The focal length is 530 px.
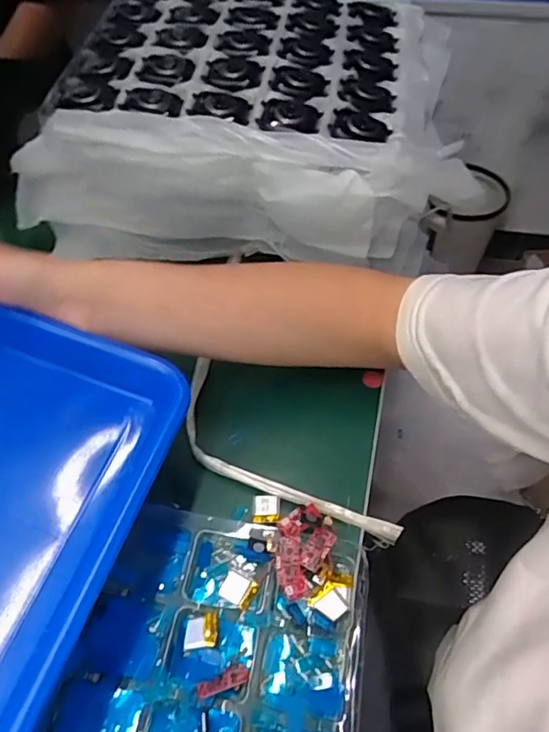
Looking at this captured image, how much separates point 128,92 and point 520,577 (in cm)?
44.2

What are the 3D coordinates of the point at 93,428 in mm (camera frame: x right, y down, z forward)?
(-120, 43, 343)

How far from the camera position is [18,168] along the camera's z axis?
1.510 ft

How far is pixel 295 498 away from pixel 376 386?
0.400 feet

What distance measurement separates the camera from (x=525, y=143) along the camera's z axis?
3.699 feet

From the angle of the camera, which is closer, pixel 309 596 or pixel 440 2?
pixel 309 596

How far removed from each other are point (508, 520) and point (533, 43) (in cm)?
82.3

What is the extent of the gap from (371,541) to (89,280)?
252 mm

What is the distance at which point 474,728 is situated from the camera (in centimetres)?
26.7

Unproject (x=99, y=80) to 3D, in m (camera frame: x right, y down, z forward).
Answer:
(-0.142, -0.228, 0.449)

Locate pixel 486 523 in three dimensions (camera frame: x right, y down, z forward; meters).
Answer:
(0.181, 0.137, 0.444)

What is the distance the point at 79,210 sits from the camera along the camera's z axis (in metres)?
0.466

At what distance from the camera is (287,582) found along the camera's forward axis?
32.1cm

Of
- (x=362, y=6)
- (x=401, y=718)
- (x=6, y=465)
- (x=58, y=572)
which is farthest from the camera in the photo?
(x=362, y=6)

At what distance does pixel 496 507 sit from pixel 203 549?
267mm

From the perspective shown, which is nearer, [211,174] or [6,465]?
[6,465]

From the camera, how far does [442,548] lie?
1.441ft

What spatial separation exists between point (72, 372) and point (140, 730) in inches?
8.55

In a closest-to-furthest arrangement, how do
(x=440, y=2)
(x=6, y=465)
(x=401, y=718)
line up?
(x=6, y=465)
(x=401, y=718)
(x=440, y=2)

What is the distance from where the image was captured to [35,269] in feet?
1.099

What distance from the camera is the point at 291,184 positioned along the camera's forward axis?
15.88 inches

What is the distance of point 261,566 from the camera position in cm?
33.1
